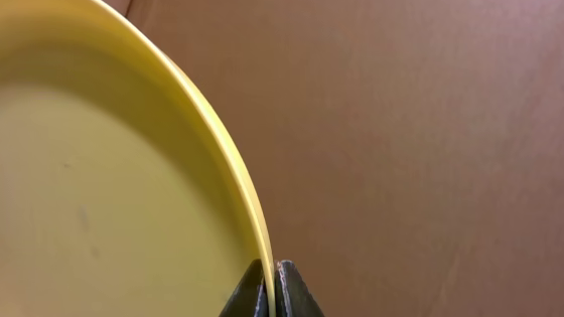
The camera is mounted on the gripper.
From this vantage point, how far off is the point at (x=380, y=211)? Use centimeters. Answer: 42.7
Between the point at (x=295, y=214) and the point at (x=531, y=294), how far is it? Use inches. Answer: 11.2
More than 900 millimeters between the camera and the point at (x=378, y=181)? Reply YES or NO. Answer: NO.
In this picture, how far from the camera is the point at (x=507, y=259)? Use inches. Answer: 14.8
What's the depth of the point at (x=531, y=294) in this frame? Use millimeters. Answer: 365
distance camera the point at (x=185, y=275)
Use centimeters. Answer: 12.3
